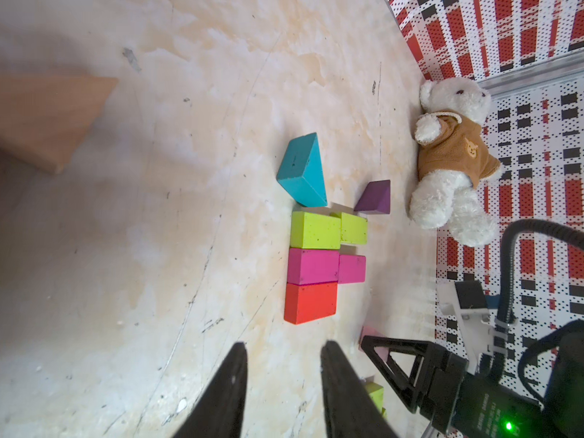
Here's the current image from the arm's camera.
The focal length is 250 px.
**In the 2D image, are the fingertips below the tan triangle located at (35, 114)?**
Yes.

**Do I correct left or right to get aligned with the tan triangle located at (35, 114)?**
Going by the photo, left.

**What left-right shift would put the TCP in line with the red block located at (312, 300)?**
I'd say 0.026 meters to the right.

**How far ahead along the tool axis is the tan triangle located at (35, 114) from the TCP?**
Roughly 0.026 meters ahead of the tips.

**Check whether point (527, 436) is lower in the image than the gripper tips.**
Yes.

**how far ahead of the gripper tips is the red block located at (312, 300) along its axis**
Estimated 0.100 meters.

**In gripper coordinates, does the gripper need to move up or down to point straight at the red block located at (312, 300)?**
You'd move down.

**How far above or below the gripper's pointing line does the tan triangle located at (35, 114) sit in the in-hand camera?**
That's 0.079 meters up, gripper frame.

